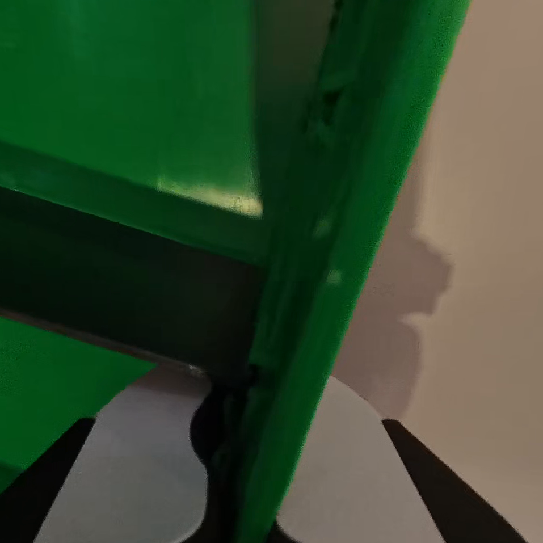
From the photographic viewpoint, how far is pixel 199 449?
8.6 cm

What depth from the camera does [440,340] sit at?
0.16 m

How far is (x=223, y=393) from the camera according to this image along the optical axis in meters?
0.10

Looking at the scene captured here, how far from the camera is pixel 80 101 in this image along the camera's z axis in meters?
0.14

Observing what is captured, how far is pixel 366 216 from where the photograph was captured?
0.190ft

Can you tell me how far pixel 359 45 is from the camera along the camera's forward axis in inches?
3.09

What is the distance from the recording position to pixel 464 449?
169mm
